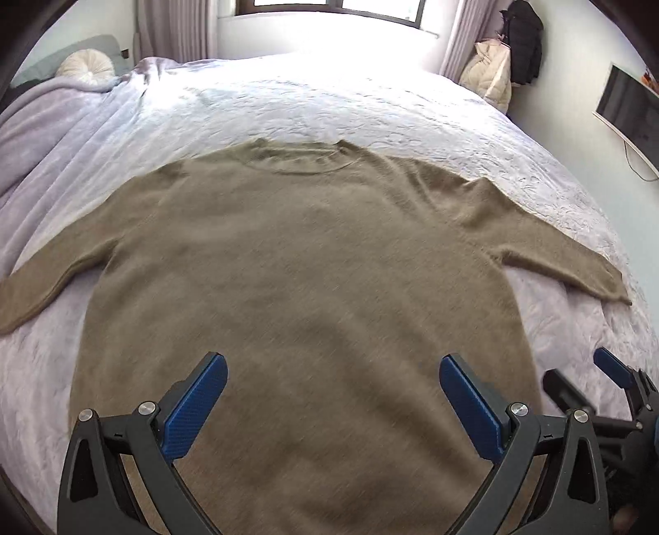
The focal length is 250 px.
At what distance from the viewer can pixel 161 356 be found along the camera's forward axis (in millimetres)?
149

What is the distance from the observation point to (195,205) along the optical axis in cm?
23.7

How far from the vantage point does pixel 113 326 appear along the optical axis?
15.4cm

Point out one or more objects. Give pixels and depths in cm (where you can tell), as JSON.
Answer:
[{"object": "screen", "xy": [626, 111]}, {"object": "brown knit sweater", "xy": [305, 264], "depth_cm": 20.6}, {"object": "purple blanket", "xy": [45, 124]}, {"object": "round cushion", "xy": [87, 68]}]

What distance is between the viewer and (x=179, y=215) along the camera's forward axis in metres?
0.226

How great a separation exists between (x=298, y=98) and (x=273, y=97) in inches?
2.26

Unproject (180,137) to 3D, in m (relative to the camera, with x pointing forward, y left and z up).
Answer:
(0.339, 0.265, 0.254)

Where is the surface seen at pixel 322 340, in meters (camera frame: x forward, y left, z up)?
(0.170, 0.006, -0.041)

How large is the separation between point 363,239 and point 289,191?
0.322 feet

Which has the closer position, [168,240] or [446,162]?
[168,240]

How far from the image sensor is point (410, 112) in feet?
1.467

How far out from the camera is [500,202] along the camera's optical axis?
28.2 cm

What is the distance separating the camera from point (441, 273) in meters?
0.211

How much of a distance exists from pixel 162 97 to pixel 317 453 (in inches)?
37.32

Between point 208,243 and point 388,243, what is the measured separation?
164 millimetres

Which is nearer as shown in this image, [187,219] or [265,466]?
[265,466]

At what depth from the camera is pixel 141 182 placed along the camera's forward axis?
25.6 cm

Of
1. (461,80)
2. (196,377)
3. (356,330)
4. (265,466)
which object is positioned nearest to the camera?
(196,377)
